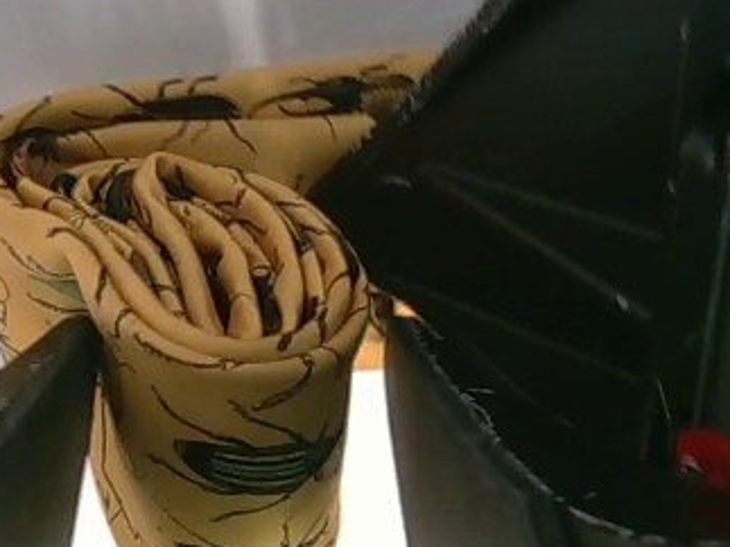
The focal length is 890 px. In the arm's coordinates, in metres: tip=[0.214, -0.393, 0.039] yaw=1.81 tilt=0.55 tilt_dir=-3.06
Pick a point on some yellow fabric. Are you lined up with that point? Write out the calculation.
Yellow fabric: pixel (143, 206)
Spot straight below the gripper: (237, 342)
Error right in the picture: about -0.014 m
Error up in the picture: about 0.026 m
Picture right, in the arm's axes = (cos(yaw), sin(yaw)) = (cos(1.81), sin(1.81)) = (-0.237, 0.972)
Picture up, in the arm's axes = (-sin(yaw), cos(yaw)) = (-0.972, -0.237)
Move = error right * picture right + error up * picture up = -0.014 * (-0.237, 0.972) + 0.026 * (-0.972, -0.237) = (-0.022, -0.020) m
Goal = tip + move = (0.214, -0.393) + (-0.022, -0.020) = (0.192, -0.413) m
Length of the move = sqrt((-0.022)^2 + (-0.020)^2) = 0.030 m
Lined up (within 0.02 m)? 0.030 >= 0.02, so no
